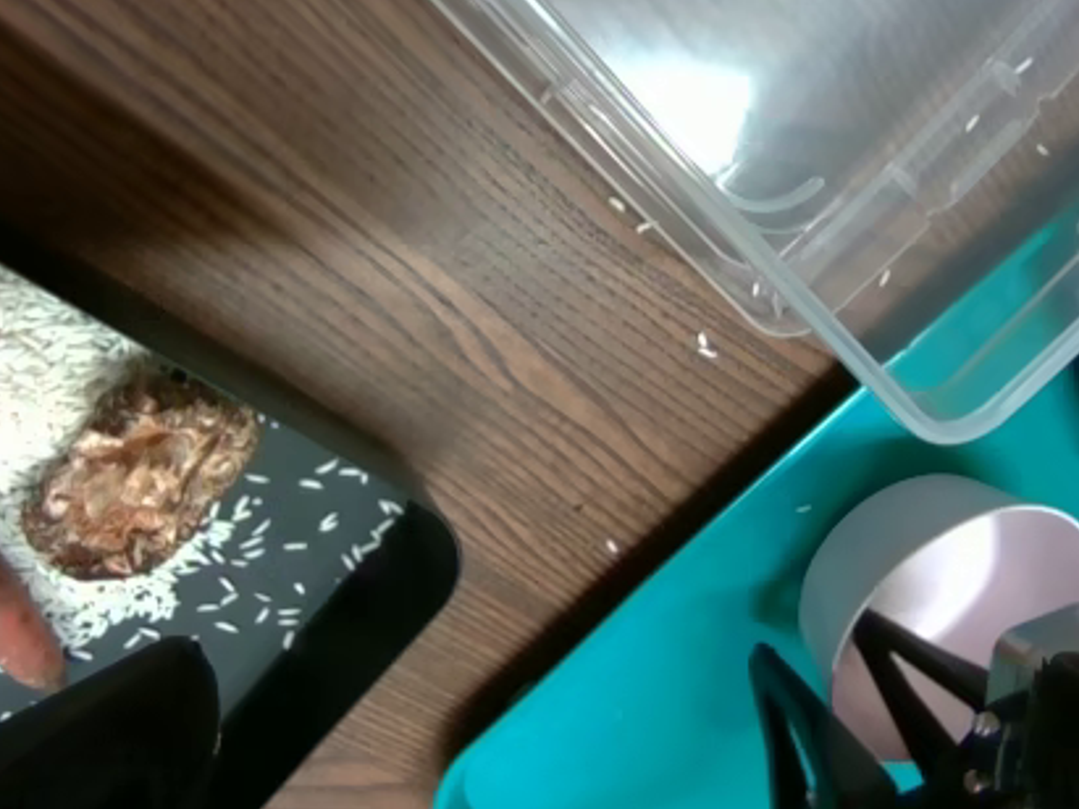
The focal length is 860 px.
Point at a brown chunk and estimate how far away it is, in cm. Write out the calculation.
Position in the image: (153, 463)
Edges: (70, 573), (206, 390)
Apparent size = √((206 − 70)² + (573 − 390)²) = 228 px
Actual size ≈ 6.3 cm
Distance = focal length × actual size ÷ apparent size = 860 × 6.3 ÷ 228 = 23.8 cm
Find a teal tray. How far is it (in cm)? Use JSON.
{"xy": [618, 765], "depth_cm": 35.5}
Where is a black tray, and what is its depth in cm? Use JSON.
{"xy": [292, 692], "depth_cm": 27.4}
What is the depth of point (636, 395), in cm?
28.7
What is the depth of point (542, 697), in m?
0.325
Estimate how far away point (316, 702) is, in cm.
26.7
